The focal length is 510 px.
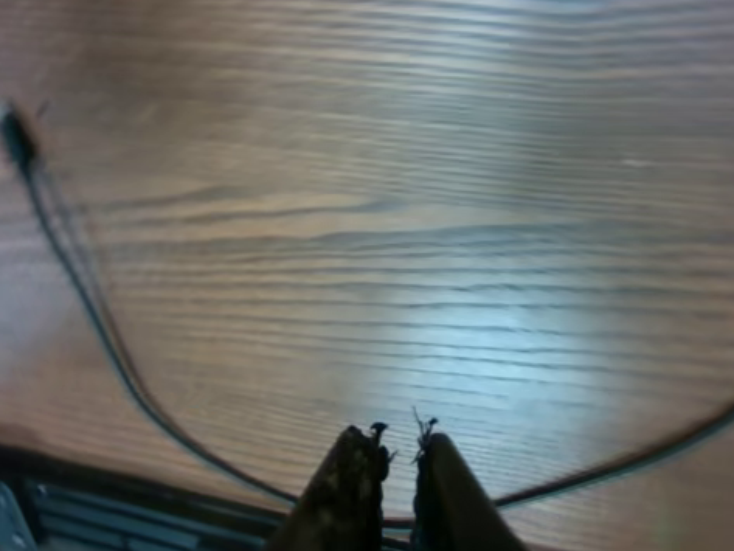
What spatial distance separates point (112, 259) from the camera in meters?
0.27

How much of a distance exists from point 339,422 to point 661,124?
0.660 ft

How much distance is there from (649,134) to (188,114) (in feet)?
0.59

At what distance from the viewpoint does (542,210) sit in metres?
0.19

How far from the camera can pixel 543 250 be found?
0.631 feet

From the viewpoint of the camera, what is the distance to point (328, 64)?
188 mm

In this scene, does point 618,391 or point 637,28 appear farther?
point 618,391

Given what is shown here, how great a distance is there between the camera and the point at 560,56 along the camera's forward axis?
0.16 meters

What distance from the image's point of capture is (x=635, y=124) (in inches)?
6.43

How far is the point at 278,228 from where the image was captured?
0.743 feet

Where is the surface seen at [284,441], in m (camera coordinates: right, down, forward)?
(-0.045, 0.093, 0.286)

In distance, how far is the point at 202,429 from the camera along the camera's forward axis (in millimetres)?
303

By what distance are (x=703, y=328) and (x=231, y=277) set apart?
0.673 feet

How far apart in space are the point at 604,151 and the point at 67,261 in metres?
0.27

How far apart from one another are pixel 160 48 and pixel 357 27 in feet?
0.28

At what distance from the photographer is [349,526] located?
0.06m

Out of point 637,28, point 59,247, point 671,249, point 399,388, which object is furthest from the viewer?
point 59,247

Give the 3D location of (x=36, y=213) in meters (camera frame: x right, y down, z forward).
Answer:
(-0.168, -0.032, 0.268)

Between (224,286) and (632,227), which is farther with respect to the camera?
(224,286)

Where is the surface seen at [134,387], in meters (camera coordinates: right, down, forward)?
(-0.135, 0.065, 0.305)

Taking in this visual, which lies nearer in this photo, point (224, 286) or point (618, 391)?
point (618, 391)

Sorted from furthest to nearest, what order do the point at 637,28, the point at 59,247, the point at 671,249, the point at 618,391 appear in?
the point at 59,247 → the point at 618,391 → the point at 671,249 → the point at 637,28

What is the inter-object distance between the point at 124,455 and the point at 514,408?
0.841 feet
